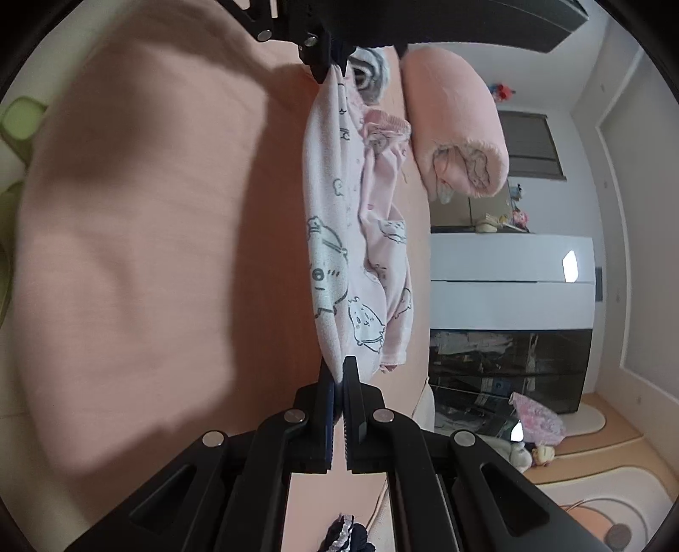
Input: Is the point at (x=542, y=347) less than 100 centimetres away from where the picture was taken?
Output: No.
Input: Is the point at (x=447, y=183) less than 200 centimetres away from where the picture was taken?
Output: Yes.
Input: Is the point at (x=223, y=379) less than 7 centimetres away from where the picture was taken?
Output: No.
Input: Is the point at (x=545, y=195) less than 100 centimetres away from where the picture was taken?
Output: No.
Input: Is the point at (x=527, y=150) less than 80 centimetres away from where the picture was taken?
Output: No.
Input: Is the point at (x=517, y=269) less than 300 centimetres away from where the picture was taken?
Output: Yes.
